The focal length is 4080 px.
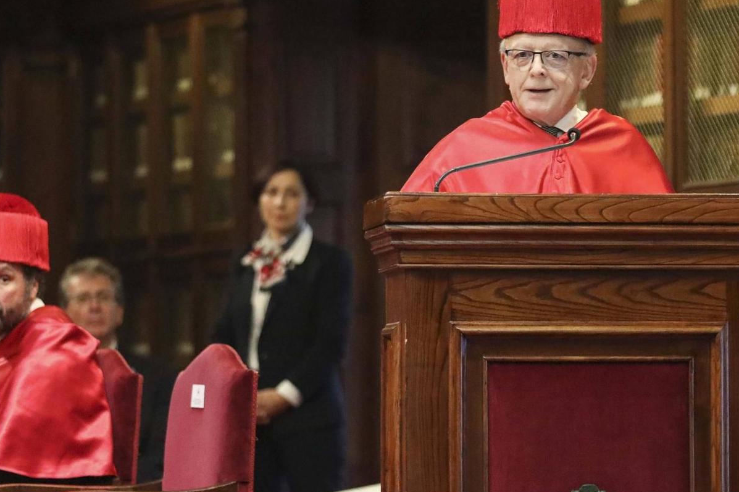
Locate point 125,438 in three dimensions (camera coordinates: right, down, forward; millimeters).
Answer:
(-633, 500, 10585)

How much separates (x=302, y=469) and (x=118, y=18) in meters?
5.81

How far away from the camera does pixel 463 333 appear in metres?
6.43

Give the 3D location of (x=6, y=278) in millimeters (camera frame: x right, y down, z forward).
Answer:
(-961, 87, 10806)

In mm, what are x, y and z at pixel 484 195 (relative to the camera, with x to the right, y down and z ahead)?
(182, -80, 6449)

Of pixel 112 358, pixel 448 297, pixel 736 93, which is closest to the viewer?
pixel 448 297

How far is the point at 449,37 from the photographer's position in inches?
738

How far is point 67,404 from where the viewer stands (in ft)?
34.0

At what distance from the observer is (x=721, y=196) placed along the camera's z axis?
21.3ft

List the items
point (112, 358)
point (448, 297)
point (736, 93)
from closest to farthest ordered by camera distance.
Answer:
point (448, 297) → point (112, 358) → point (736, 93)

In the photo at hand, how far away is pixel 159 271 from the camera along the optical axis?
1978 cm

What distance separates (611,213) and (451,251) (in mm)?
262

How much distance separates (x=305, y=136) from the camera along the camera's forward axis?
1836cm

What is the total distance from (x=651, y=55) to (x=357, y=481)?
14.0 feet

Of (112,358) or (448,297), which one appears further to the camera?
(112,358)

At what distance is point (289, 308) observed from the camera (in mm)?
15070

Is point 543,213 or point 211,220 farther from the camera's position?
point 211,220

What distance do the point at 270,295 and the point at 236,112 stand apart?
11.3ft

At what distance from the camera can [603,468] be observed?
6.55 metres

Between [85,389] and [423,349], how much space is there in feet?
13.6

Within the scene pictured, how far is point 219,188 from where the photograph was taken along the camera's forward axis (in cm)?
1910

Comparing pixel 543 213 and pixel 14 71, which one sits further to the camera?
pixel 14 71

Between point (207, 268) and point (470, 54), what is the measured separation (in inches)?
63.5
